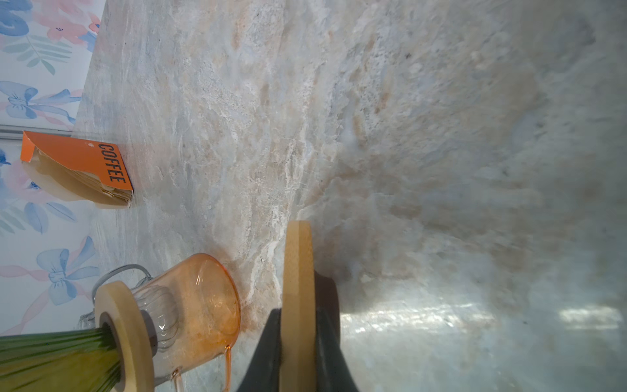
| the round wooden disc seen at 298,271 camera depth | 8.8 cm |
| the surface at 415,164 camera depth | 12.5 cm |
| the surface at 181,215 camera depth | 29.6 cm |
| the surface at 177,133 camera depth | 28.1 cm |
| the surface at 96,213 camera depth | 56.6 cm |
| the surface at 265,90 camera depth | 18.7 cm |
